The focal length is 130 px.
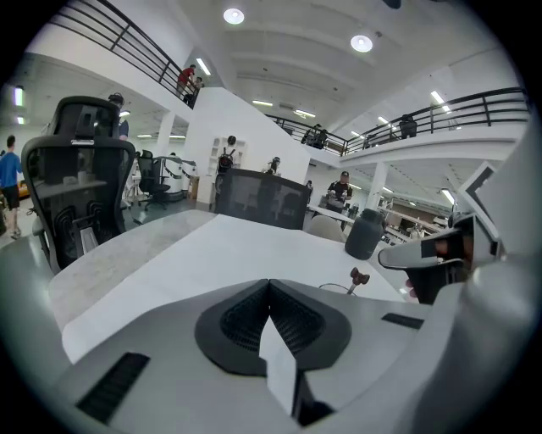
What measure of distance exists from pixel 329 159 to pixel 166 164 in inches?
192.46

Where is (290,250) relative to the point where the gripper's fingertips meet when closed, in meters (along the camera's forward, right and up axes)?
(0.308, 0.064, -0.052)

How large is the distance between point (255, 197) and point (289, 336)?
601 mm

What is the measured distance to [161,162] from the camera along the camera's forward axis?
208.8 cm

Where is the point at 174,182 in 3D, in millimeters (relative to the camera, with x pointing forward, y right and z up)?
(2416, -2099, 814)

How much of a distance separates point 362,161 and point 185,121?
17.153ft

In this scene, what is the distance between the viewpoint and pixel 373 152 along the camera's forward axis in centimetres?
258.5

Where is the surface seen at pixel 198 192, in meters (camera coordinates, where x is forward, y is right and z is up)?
(3.209, -1.907, 0.721)

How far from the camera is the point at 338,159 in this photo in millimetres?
4099

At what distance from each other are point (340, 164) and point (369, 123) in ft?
6.62

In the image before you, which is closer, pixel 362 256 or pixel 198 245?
pixel 198 245

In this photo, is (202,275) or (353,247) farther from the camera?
(353,247)

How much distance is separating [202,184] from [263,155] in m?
1.79

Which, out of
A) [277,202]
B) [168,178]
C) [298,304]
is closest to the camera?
[298,304]

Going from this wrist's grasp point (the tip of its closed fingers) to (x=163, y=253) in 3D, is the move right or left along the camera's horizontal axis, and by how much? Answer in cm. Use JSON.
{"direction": "left", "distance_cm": 25.5}

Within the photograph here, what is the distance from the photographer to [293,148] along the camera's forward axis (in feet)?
10.06

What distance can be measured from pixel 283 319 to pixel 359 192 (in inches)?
228.50

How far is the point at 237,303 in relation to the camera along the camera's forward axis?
0.07 meters

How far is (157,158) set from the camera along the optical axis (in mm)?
2026

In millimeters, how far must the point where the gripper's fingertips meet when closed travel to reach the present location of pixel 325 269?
304

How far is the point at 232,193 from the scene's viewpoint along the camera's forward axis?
631 millimetres

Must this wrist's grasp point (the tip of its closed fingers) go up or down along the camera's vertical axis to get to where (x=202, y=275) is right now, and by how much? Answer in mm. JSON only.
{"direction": "down", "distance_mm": 59}

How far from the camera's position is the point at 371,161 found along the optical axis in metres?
2.75

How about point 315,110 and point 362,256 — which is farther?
point 315,110

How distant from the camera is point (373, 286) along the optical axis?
293mm

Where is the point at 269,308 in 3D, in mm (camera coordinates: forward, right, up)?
(97, 1, -77)

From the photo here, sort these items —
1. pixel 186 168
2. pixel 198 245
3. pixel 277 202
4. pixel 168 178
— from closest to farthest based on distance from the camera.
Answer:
pixel 198 245
pixel 277 202
pixel 168 178
pixel 186 168
